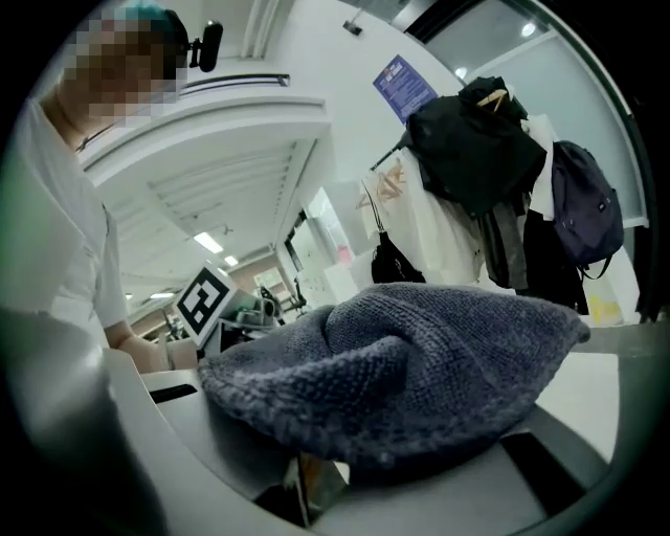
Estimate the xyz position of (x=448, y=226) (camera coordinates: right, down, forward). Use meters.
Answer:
(0.453, -0.168, 0.591)

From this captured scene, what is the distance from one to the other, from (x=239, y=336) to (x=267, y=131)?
1640 millimetres

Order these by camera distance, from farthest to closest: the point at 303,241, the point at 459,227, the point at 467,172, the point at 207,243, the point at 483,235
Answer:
the point at 207,243 > the point at 303,241 > the point at 459,227 > the point at 483,235 > the point at 467,172

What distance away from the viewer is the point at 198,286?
0.403 ft

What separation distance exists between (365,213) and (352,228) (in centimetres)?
25.1

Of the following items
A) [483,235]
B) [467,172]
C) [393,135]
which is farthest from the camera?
[393,135]

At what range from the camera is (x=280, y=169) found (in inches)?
77.74

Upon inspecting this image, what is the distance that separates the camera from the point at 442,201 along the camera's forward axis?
593mm

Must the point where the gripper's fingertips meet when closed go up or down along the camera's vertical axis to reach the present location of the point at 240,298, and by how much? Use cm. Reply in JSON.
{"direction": "up", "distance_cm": 2.1}

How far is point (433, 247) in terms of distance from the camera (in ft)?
2.032

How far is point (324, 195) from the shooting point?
1.212 m

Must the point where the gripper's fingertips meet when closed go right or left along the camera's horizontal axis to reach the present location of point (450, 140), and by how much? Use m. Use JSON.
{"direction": "right", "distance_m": 0.380}

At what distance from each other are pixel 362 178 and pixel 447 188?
61.3 cm

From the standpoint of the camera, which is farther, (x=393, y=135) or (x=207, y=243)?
(x=207, y=243)

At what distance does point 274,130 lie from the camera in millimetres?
1075

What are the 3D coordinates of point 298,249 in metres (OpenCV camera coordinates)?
(-0.565, -0.212, 2.004)

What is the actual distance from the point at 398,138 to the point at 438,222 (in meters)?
0.703

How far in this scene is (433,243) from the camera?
2.014 feet

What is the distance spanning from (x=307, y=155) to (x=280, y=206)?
1.583m

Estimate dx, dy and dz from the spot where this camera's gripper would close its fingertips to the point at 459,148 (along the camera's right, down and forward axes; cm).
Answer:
(39.6, -44.7, 27.5)

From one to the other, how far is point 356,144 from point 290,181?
4.808 ft

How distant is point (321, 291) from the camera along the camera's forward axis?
1905 millimetres

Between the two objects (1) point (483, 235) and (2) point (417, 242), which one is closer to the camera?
(1) point (483, 235)

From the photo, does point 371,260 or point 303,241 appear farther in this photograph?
point 303,241

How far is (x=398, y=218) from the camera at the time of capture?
115.3cm

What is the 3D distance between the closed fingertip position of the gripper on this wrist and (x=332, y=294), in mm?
1639

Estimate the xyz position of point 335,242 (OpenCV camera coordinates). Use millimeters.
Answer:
(-60, -207, 1370)
